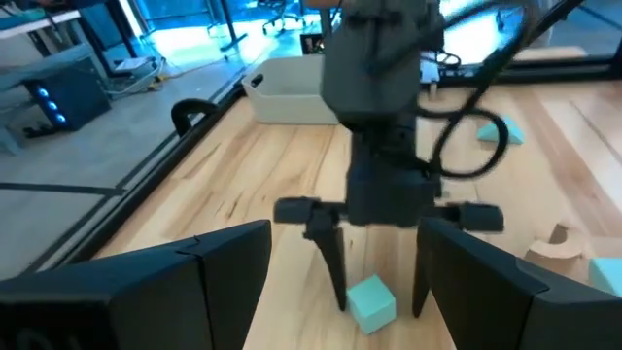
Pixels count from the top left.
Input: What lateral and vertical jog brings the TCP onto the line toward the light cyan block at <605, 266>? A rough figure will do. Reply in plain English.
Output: Needs 24 cm to the right and 10 cm down to point at the light cyan block at <605, 266>.
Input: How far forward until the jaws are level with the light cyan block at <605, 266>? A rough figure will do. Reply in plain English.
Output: 13 cm in the pointing direction.
